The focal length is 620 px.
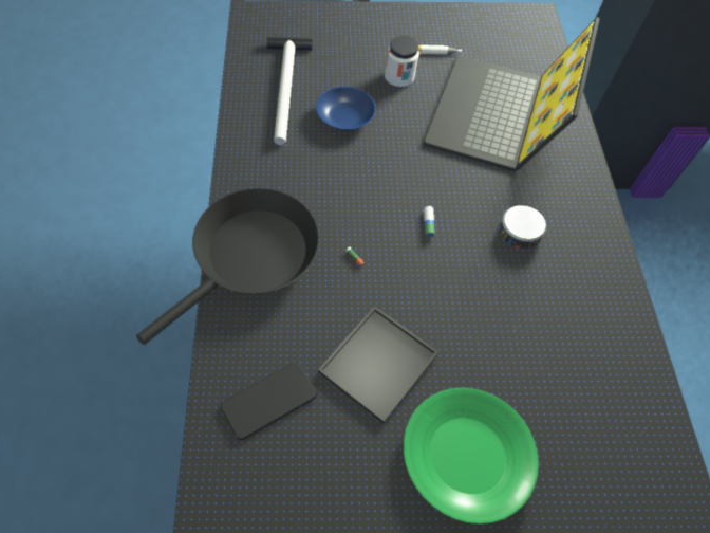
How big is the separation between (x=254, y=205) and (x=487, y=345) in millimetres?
523

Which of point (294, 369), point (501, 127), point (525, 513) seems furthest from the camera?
point (501, 127)

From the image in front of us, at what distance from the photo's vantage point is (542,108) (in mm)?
1352

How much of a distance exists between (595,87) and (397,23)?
844 millimetres

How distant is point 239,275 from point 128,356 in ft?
3.222

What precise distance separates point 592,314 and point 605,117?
1.175m

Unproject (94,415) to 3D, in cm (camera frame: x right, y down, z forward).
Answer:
(-79.7, 45.5, 183.9)

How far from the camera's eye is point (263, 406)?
3.345ft

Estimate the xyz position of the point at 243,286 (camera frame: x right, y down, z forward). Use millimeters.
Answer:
(-209, 37, 1141)

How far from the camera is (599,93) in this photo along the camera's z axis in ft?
6.702

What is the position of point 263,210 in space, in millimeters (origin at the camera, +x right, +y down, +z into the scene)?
(-185, -112, 1234)

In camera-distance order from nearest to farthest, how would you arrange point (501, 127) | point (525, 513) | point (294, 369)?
1. point (525, 513)
2. point (294, 369)
3. point (501, 127)

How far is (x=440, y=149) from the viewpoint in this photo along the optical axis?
1.350 meters

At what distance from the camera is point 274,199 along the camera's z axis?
122.0 cm

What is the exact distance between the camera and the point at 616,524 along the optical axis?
0.973m

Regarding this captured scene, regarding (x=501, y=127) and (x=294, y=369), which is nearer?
(x=294, y=369)

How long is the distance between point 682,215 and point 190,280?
1.836m

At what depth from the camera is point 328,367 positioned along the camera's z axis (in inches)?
42.11

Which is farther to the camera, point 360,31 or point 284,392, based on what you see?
point 360,31

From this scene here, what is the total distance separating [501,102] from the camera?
1425mm

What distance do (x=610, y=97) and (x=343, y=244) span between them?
4.175 feet

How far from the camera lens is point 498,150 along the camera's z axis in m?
1.348

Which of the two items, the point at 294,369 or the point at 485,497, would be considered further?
the point at 294,369
